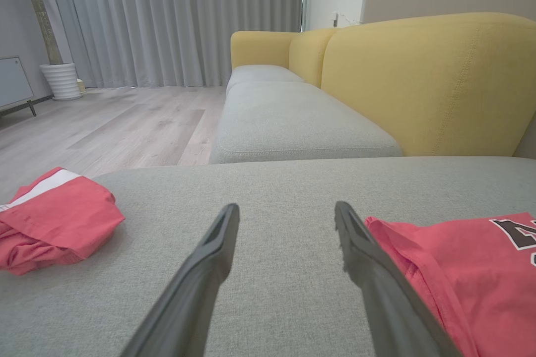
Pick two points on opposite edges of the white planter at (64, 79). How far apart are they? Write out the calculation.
Actual size ≈ 30.7 cm
Endpoints: (49, 85), (77, 74)
Size in the image = √((77 - 49)² + (85 - 74)²) = 30 px
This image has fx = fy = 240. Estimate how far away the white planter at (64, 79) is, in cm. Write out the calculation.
Depth = focal length × actual size / size in the image = 240 × 30.7 / 30 = 245.6 cm
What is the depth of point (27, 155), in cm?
136.0
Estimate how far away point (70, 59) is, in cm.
303.6
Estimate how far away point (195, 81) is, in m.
3.466
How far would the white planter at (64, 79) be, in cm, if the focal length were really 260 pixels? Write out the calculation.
Depth = focal length × actual size / size in the image = 260 × 30.7 / 30 = 266.1 cm
